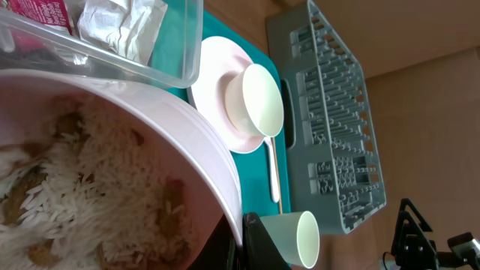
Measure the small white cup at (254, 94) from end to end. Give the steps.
True size ~ 11.1 cm
Opposite edges: (254, 64), (254, 135)
Apparent size = 135 - 64 = 71 px
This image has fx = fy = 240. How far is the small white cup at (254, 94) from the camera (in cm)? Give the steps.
Depth = focal length * true size / apparent size = 240 * 11.1 / 71 = 37.5 cm
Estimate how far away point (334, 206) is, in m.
0.438
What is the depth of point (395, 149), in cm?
102.7
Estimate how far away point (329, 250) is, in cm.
60.9
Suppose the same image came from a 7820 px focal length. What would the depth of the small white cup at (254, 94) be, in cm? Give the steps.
Depth = focal length * true size / apparent size = 7820 * 11.1 / 71 = 1222.6 cm
